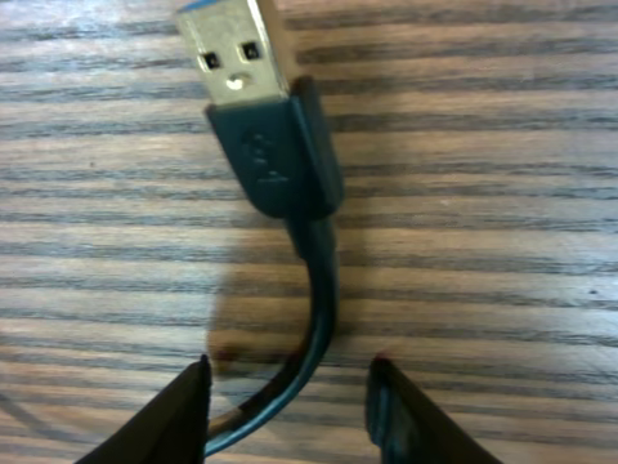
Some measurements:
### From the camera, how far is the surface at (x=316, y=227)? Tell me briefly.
About 0.075 m.

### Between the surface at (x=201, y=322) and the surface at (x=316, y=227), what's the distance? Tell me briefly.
Estimated: 0.038 m.

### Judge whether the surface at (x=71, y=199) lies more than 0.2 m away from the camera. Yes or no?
no

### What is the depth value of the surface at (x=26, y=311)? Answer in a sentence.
The surface at (x=26, y=311) sits about 0.097 m away.

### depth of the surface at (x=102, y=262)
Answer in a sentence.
The depth is 0.089 m.

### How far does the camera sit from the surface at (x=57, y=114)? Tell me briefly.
Looks like 0.076 m.

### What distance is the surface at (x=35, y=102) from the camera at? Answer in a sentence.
Its depth is about 0.075 m.

